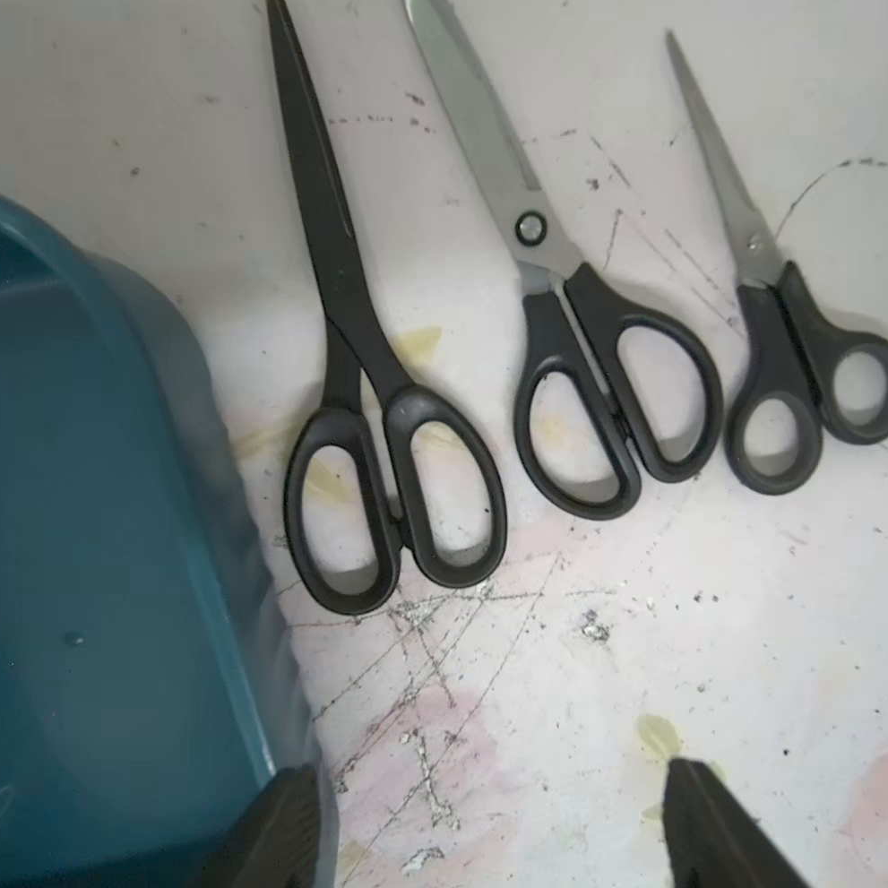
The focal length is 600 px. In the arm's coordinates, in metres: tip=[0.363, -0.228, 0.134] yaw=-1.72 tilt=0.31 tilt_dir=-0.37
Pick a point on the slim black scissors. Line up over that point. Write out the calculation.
Slim black scissors: pixel (416, 407)
Where the gripper would land: (472, 568)
Error right in the picture: about -0.017 m
Error up in the picture: about 0.050 m
Picture right, in the arm's axes = (cos(yaw), sin(yaw)) = (cos(-1.72), sin(-1.72)) = (-0.149, -0.989)
Picture up, in the arm's axes = (-sin(yaw), cos(yaw)) = (0.989, -0.149)
Move = error right * picture right + error up * picture up = -0.017 * (-0.149, -0.989) + 0.050 * (0.989, -0.149) = (0.052, 0.009) m
New position = tip + move = (0.363, -0.228) + (0.052, 0.009) = (0.415, -0.219) m
Distance to move = sqrt(0.052^2 + 0.009^2) = 0.053 m
Lined up already (within 0.02 m)? 0.053 >= 0.02, so no
